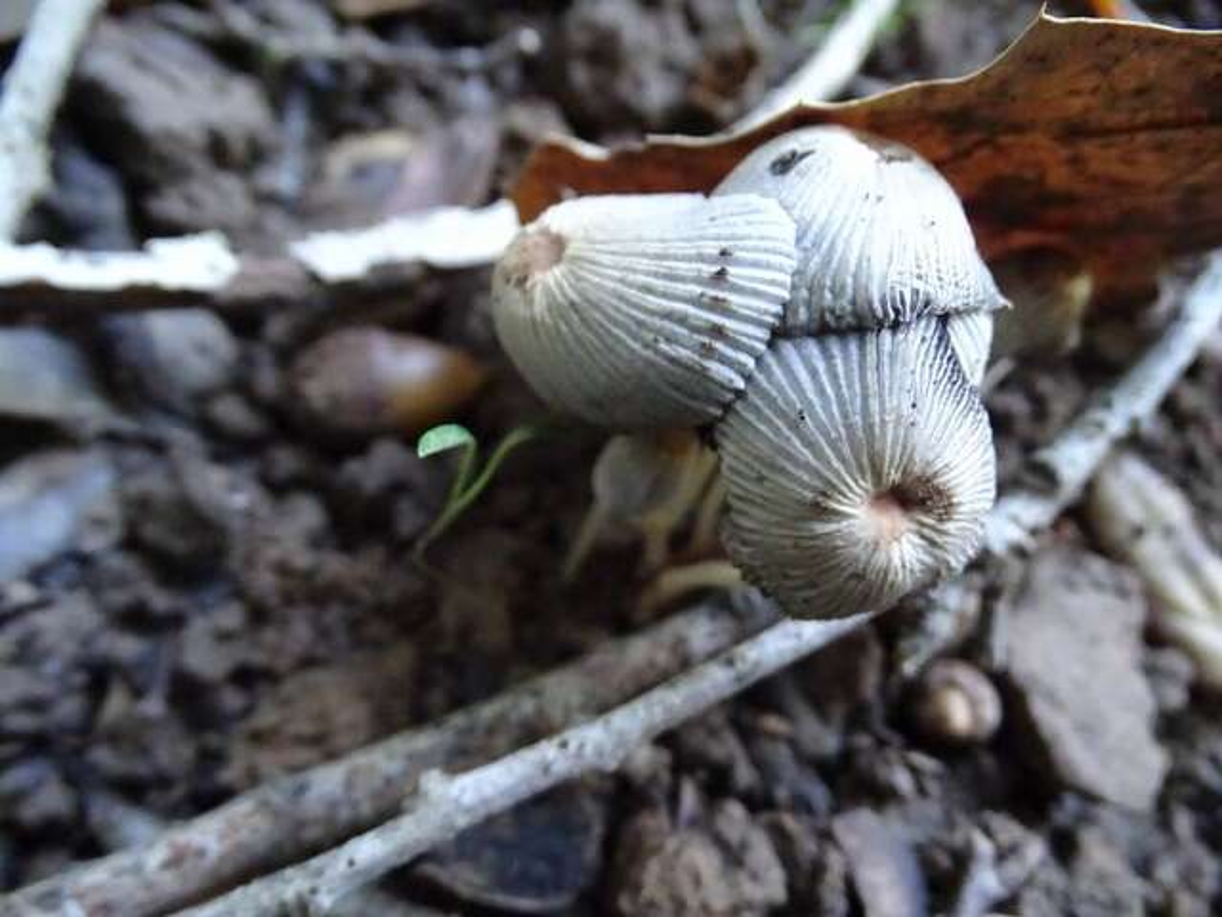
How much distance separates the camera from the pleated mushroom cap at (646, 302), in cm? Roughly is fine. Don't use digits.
fourteen centimetres
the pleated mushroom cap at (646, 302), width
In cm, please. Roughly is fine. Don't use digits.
two centimetres
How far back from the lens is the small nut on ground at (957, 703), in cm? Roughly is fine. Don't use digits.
sixteen centimetres
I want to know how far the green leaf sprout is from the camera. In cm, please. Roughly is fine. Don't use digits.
fifteen centimetres
